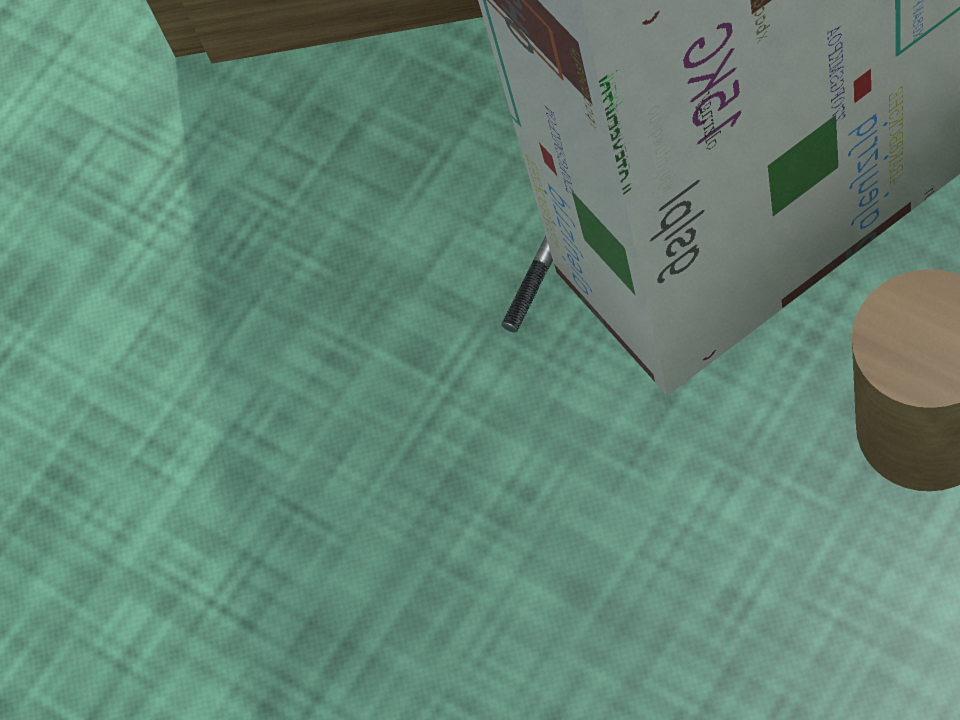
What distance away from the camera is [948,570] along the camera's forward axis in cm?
47.2

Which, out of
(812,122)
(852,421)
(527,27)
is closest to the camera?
(527,27)

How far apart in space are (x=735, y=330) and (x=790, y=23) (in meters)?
0.097

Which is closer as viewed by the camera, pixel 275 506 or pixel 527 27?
pixel 527 27

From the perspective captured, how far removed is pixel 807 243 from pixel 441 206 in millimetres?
87

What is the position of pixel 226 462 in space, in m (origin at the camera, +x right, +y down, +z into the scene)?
(-0.054, 0.022, 0.507)

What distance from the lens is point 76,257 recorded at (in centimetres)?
53.5

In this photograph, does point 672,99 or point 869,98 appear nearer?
point 672,99

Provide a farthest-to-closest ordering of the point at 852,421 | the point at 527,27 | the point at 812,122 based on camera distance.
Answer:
the point at 852,421, the point at 812,122, the point at 527,27

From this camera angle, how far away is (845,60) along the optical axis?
0.435 meters

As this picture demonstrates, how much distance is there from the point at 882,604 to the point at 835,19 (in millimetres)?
121

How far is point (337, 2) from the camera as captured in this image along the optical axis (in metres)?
0.535

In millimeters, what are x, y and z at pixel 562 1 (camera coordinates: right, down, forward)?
(13, -56, 374)

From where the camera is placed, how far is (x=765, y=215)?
0.462m

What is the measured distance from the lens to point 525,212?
0.522m

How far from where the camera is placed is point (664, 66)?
1.297 feet

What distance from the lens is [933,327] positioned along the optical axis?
44.9 centimetres

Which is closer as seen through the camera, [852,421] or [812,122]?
[812,122]

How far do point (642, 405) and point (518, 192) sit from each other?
5.9cm

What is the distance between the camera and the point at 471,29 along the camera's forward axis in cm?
54.5

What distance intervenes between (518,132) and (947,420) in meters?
0.099

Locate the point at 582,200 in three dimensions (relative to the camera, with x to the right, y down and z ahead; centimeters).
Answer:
(1.9, -3.0, 44.9)

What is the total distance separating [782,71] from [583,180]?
0.138 ft
